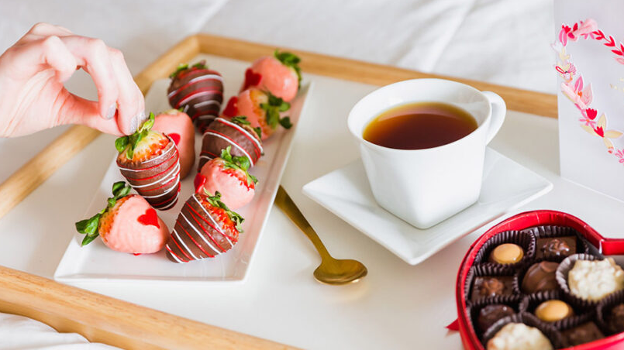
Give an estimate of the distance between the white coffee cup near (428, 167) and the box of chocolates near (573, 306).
142 millimetres
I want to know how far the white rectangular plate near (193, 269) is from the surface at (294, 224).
86 millimetres
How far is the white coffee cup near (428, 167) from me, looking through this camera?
818 millimetres
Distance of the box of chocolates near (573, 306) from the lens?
740 millimetres
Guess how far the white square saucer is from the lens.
838 millimetres
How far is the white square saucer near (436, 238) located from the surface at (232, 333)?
154 millimetres
